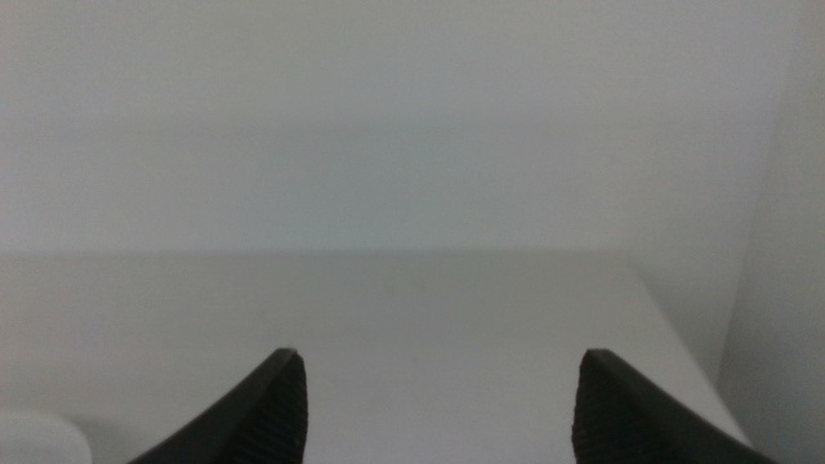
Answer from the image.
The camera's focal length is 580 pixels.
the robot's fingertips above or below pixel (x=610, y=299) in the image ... below
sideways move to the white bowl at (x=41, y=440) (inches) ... left by 9.8
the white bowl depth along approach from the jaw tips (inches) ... 8.1
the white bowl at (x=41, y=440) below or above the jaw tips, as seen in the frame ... below
